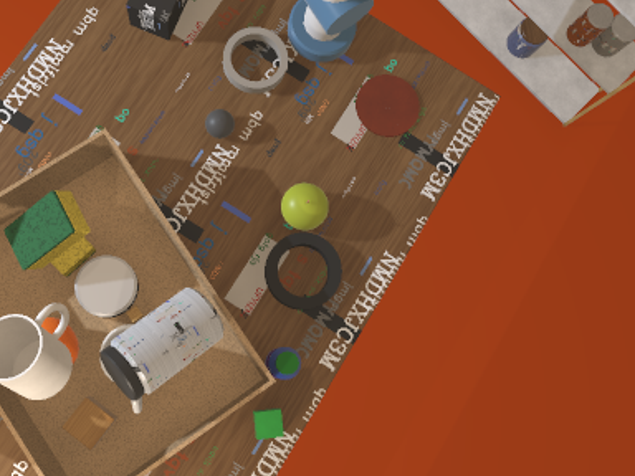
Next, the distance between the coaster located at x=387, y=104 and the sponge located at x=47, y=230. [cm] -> 54
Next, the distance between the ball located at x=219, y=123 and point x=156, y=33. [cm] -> 18
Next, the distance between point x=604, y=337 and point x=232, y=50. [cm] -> 147
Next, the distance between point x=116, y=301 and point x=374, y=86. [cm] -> 50
